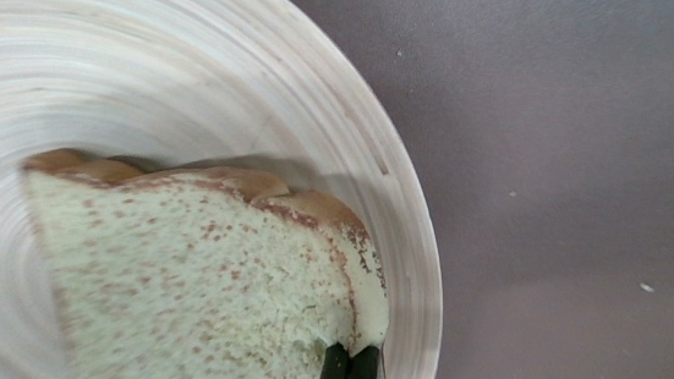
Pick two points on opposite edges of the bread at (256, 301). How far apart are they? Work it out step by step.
Real size ≈ 12.2 cm
Opposite edges: (53, 280), (387, 316)
Size in pixels = √((387 - 53)² + (316 - 280)²) = 336 px
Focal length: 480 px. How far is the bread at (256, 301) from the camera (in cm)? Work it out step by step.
Distance = focal length × real size / size in pixels = 480 × 12.2 / 336 = 17.4 cm
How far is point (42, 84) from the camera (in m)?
0.183
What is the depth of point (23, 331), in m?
0.219
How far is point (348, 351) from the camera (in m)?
0.155
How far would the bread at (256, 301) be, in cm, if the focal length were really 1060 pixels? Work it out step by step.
Distance = focal length × real size / size in pixels = 1060 × 12.2 / 336 = 38.5 cm
